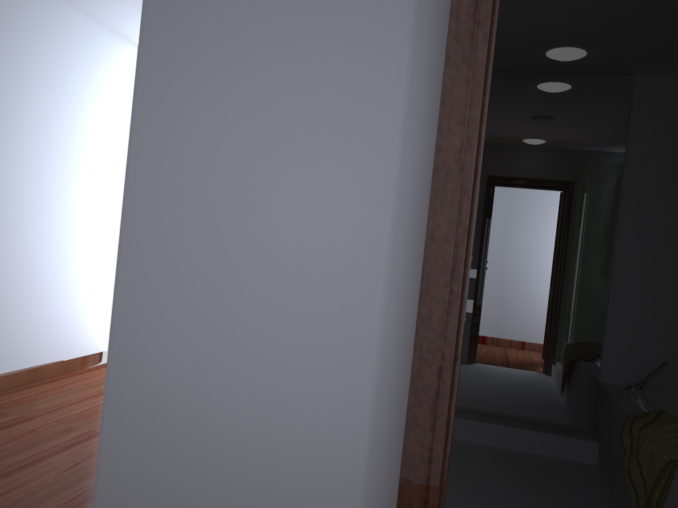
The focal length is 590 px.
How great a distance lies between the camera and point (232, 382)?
1328 millimetres

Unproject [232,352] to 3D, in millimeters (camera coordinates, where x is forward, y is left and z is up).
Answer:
(1328, 240, -224)

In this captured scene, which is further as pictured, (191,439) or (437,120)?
(191,439)

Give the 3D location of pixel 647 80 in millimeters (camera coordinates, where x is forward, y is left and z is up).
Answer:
(3533, -1855, 1046)

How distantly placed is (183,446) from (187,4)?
1027 millimetres

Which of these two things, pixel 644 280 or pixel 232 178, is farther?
pixel 644 280

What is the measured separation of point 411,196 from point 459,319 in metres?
0.27

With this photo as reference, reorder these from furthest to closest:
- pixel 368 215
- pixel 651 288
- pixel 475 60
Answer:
pixel 651 288
pixel 368 215
pixel 475 60

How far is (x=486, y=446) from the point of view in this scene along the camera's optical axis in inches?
139

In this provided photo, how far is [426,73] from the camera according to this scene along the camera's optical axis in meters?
1.23

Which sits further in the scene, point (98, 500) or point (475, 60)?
point (98, 500)

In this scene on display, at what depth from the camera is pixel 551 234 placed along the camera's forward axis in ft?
11.9

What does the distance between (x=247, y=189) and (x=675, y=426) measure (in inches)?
83.4

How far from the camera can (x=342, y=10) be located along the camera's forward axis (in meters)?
1.27

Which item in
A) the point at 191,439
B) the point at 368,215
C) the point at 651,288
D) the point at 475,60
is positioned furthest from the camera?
the point at 651,288

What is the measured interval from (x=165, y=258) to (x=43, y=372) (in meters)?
3.08

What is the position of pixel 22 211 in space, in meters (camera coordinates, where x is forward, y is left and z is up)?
(3.60, 1.94, 0.26)

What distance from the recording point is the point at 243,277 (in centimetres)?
132

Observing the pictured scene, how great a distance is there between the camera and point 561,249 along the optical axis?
11.9 feet

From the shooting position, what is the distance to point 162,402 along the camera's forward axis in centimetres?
137

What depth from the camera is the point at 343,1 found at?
50.1 inches

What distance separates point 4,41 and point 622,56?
348 cm

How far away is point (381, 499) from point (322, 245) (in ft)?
1.82
